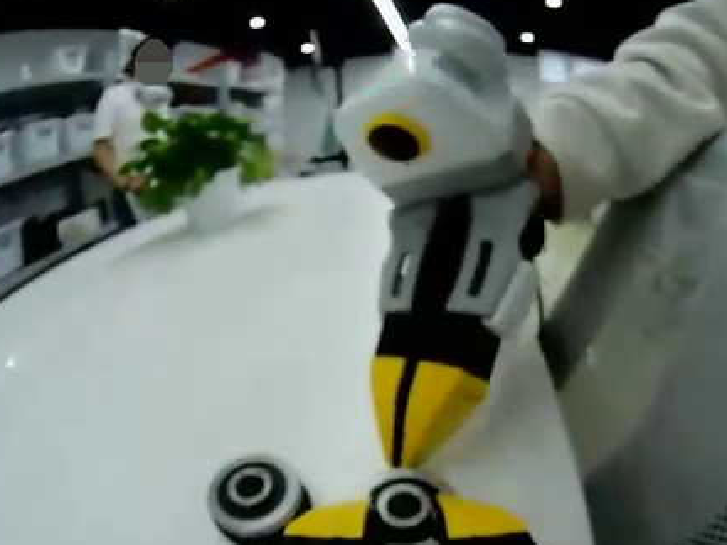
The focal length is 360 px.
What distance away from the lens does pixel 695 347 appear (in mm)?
113

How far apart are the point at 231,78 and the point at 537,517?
12.840 ft

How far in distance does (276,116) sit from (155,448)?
187.66 inches

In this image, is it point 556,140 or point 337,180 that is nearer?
point 556,140

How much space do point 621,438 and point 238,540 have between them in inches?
7.58

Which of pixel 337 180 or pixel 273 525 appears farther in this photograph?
pixel 337 180

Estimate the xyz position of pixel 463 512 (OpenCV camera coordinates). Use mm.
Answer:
(28, 68, 82)

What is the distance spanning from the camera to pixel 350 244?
50.9cm

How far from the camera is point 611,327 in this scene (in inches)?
7.19

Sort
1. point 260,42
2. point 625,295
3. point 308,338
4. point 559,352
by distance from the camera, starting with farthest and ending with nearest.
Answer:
1. point 260,42
2. point 308,338
3. point 559,352
4. point 625,295

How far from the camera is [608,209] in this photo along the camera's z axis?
0.733 ft

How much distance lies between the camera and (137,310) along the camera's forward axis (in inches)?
14.56

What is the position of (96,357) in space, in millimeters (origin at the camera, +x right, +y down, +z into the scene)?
(-265, 68, 273)

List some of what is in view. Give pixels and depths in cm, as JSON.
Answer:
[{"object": "wheel", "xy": [406, 510], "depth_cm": 10.9}]

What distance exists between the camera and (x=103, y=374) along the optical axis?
246 mm

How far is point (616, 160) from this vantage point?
0.18 meters

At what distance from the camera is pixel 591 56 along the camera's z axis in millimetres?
3747

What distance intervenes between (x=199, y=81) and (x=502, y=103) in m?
3.42
